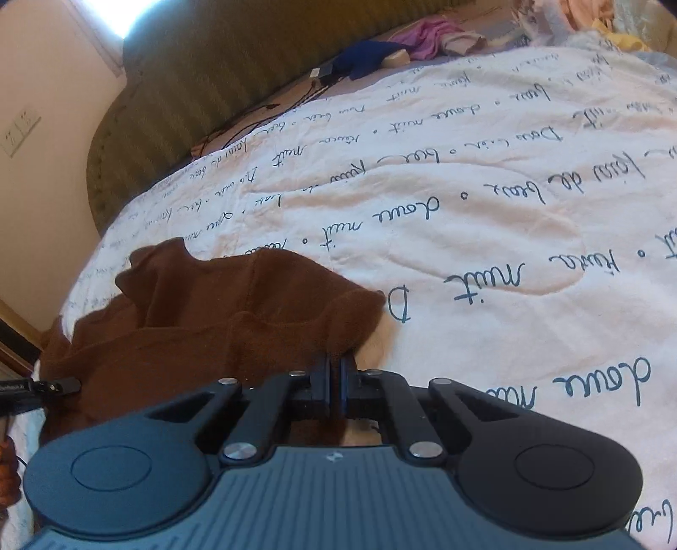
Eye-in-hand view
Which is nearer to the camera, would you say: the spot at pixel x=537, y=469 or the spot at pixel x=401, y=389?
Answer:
spot at pixel x=537, y=469
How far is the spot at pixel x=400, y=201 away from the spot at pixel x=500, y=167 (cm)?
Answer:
7.6
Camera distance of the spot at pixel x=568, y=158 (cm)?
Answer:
15.9
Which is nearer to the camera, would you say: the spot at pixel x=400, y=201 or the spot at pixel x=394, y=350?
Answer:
spot at pixel x=394, y=350
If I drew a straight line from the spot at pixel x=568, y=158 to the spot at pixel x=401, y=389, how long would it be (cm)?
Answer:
19.5
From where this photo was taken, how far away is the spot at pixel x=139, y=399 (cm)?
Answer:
17.9
